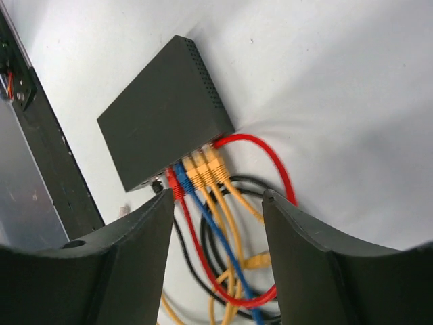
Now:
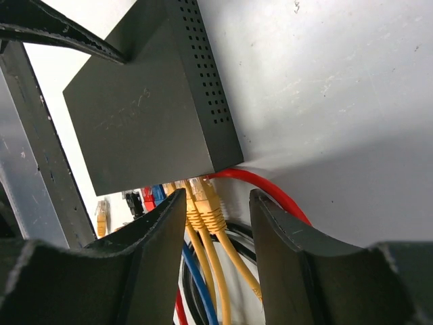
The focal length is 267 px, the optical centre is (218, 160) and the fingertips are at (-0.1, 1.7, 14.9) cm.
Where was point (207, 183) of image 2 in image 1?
[213, 148]
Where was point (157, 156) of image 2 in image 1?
[179, 138]
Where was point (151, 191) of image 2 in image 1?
[173, 169]
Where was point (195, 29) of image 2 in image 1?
[197, 59]
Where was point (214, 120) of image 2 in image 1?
[215, 106]
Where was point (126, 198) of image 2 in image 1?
[152, 185]
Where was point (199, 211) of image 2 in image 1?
[211, 169]
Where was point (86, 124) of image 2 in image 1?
[117, 137]
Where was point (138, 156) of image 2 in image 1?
[163, 143]
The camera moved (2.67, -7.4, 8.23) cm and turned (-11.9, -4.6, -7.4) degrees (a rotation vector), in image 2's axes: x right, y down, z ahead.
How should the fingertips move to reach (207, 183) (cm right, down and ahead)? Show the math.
Same point in image 1: (213, 148)
Lens distortion: small
Without the rotation = (213, 148) rotated by (11.9, 4.6, 7.4) degrees = (240, 92)
Parallax in y = 92 - 183 = -91 px
Pixels from centre = 92 - 160 = -68 px
Depth = (focal length * move down - pixels from centre * move ahead) / parallax = (267 * (-7.4) - (-68) * 8.23) / (-91) = (-1975.8 - (-559.64)) / (-91) = -1416.16 / (-91) = 15.6 cm
Right of the camera = (x - centre x) * depth / focal length = (207 - 218) * 15.6 / 267 = -0.6 cm
Down from the camera = (y - centre y) * depth / focal length = (183 - 160) * 15.6 / 267 = 1.3 cm
From the fingertips = (right, down, depth) - fingertips = (-0.6, 1.3, 15.6) - (-0.1, 1.7, 14.9) = (-0.5, -0.4, 0.7) cm
Between the fingers? maybe
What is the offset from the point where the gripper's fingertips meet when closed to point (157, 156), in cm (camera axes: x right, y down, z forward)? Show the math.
Same point in image 1: (179, 138)
Lens distortion: small
Without the rotation = (179, 138) rotated by (11.9, 4.6, 7.4) degrees = (206, 77)
Parallax in y = 77 - 156 = -79 px
Pixels from centre = 77 - 160 = -83 px
Depth = (focal length * move down - pixels from centre * move ahead) / parallax = (267 * (-7.4) - (-83) * 8.23) / (-79) = (-1975.8 - (-683.09)) / (-79) = -1292.71 / (-79) = 16.4 cm
Right of the camera = (x - centre x) * depth / focal length = (157 - 218) * 16.4 / 267 = -3.7 cm
Down from the camera = (y - centre y) * depth / focal length = (156 - 160) * 16.4 / 267 = -0.2 cm
From the fingertips = (right, down, depth) - fingertips = (-3.7, -0.2, 16.4) - (-0.1, 1.7, 14.9) = (-3.6, -1.9, 1.5) cm
Between the fingers? no
